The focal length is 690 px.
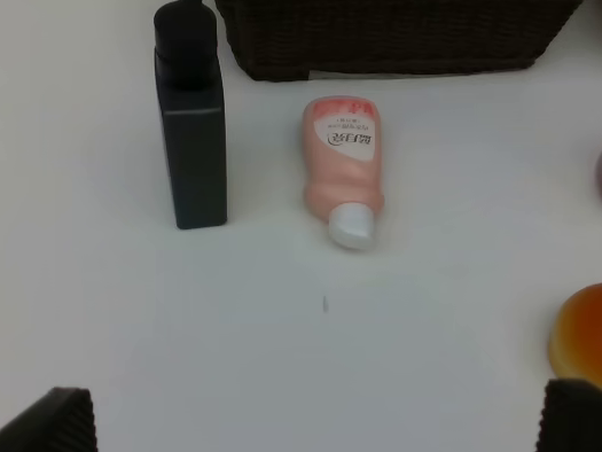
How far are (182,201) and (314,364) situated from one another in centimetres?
12.5

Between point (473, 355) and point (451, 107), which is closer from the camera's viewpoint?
point (473, 355)

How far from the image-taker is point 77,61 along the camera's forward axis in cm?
52.9

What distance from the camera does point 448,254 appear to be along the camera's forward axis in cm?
45.0

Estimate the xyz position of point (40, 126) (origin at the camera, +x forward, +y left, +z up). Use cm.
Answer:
(48.8, 18.1, 6.9)

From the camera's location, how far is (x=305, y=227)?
455 millimetres

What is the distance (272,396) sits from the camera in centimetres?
38.4

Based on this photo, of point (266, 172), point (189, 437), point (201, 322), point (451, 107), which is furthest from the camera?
point (451, 107)

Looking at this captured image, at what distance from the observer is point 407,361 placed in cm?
40.3

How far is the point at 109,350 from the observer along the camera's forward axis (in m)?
0.394

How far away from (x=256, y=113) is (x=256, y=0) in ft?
0.279

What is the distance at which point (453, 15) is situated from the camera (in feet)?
1.616

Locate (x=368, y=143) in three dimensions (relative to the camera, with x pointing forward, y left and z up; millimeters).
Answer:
(461, -45, 54)

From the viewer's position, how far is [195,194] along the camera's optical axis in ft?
1.366

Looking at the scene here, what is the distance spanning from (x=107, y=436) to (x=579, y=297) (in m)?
0.268

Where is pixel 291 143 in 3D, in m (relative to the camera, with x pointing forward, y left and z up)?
(0.497, 0.007, 0.059)

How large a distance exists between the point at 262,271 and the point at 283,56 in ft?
0.561

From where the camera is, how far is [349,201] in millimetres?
433

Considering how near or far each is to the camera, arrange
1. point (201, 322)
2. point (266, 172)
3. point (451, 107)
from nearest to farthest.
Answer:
point (201, 322)
point (266, 172)
point (451, 107)

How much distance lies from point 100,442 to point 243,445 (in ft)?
0.244

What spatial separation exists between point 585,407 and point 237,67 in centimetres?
46.8

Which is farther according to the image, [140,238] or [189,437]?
[140,238]
